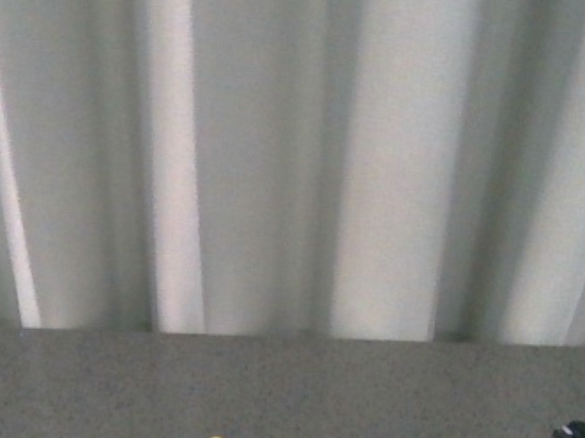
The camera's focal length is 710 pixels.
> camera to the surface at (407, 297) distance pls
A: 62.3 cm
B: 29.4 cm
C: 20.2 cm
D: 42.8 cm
A
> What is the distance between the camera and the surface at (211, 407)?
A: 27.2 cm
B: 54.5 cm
B
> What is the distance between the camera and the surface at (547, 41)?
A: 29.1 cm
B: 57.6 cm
B
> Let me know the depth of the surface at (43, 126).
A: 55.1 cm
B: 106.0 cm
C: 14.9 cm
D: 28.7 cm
A
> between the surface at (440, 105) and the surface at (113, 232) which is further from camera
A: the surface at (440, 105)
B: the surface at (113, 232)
B
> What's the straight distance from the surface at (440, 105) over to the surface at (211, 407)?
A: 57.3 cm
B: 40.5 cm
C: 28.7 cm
C
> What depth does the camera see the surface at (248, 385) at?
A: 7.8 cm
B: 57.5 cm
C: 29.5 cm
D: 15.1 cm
B
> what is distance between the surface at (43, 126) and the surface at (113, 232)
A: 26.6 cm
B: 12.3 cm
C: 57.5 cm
B
